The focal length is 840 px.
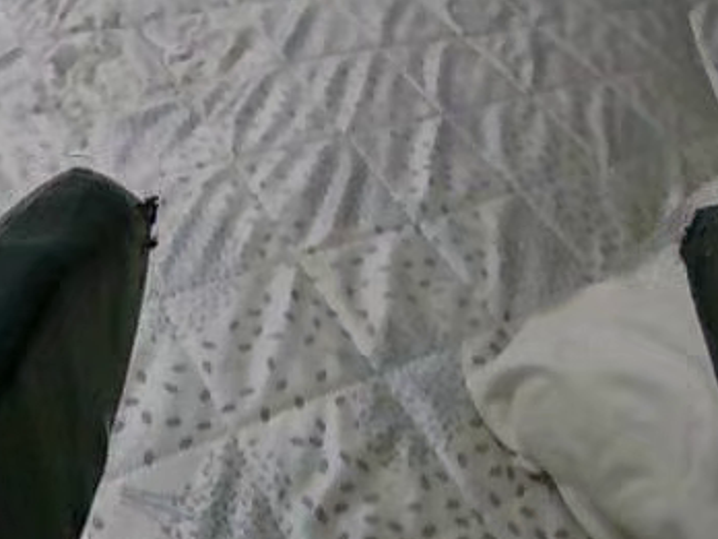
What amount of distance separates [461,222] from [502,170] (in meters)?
0.08

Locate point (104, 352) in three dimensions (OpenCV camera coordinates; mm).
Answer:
(-26, 8, 86)

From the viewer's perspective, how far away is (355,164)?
2.114 feet

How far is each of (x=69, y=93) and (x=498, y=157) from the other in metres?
0.34

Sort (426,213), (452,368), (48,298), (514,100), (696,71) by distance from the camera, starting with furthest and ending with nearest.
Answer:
(696,71) > (514,100) > (426,213) > (452,368) > (48,298)

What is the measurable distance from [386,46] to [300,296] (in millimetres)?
311

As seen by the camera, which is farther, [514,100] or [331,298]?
[514,100]

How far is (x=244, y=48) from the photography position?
0.71m

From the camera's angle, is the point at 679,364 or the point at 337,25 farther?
the point at 337,25

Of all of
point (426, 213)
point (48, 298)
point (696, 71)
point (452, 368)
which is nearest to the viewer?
point (48, 298)

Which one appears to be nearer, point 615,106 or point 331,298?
point 331,298

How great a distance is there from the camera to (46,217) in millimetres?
82

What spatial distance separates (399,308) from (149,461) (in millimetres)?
187

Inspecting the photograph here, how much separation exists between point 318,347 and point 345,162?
17.5 centimetres

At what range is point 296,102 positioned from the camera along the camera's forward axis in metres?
0.68

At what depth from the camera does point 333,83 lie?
705 mm

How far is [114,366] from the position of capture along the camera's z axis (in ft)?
0.30

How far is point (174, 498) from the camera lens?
44.9 centimetres

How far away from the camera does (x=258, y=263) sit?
562 millimetres

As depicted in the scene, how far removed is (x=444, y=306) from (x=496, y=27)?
0.37 metres

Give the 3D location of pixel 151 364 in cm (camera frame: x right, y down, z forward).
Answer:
(-12.1, 5.5, 49.8)

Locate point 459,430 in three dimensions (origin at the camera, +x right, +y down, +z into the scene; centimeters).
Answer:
(5.9, 9.5, 50.9)

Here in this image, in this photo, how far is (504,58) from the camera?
78.3cm
